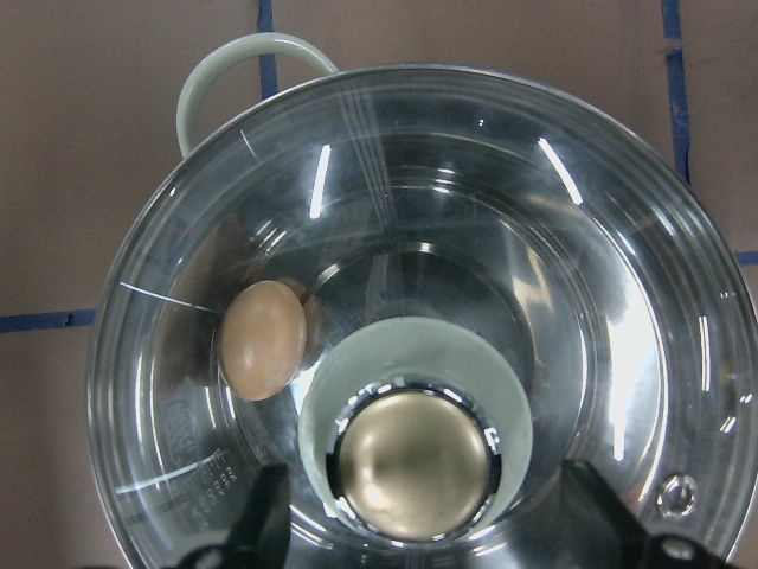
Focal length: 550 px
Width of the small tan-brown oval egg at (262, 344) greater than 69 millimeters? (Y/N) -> N.
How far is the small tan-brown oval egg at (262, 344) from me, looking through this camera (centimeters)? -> 25.8
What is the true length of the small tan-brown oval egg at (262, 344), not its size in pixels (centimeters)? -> 5.7
